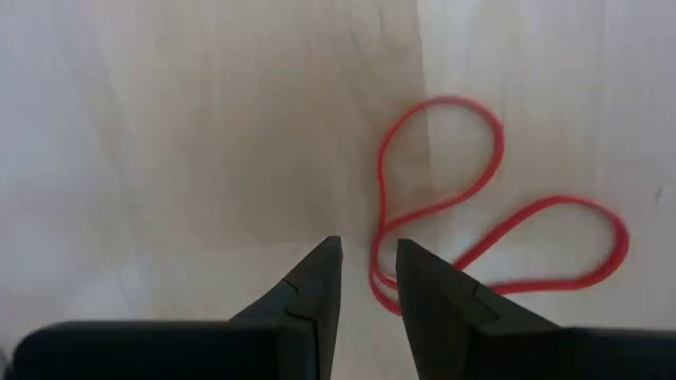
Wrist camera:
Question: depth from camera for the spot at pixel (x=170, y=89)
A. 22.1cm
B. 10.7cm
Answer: B.

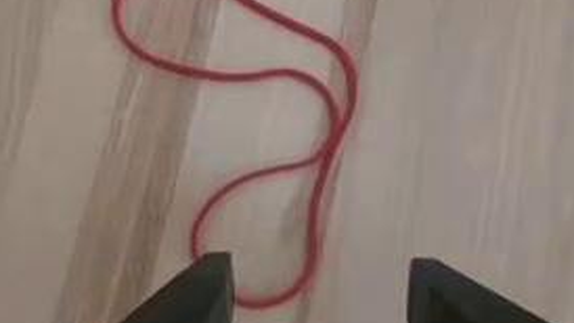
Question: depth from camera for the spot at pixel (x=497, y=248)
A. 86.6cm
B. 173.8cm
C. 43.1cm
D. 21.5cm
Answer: D.

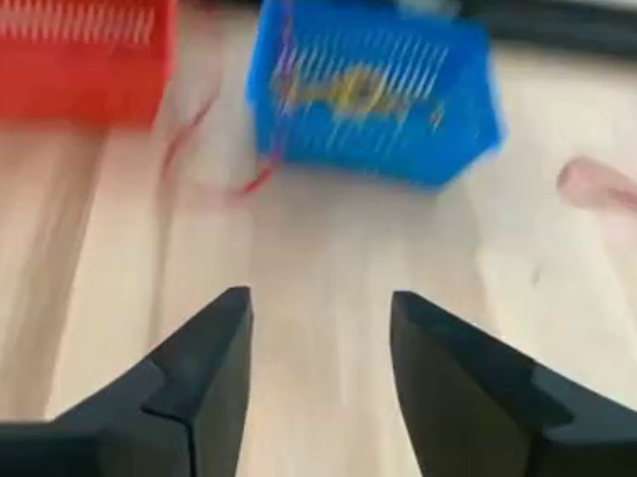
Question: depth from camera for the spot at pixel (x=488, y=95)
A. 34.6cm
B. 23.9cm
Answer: A.

